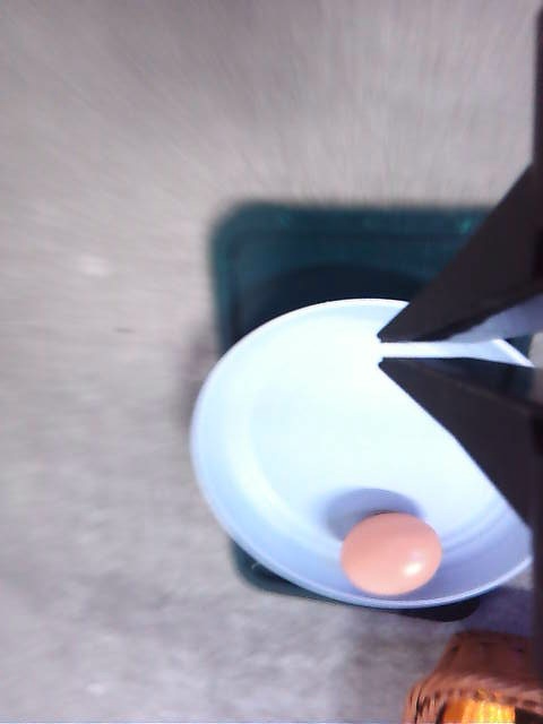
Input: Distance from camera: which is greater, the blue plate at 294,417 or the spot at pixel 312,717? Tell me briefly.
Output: The spot at pixel 312,717 is deeper.
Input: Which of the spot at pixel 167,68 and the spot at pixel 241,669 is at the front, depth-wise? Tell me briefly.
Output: The spot at pixel 167,68 is closest.
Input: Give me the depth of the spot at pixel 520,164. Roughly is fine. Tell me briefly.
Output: I'd estimate 23 cm.
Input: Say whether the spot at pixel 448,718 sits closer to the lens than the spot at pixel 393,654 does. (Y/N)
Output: Y
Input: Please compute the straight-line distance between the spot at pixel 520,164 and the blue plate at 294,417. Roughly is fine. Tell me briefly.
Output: It comes to 17 cm.
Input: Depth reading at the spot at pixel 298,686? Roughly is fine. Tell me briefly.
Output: Approximately 41 cm.
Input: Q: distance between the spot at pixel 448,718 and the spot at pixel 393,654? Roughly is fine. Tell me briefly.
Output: They're about 6 cm apart.
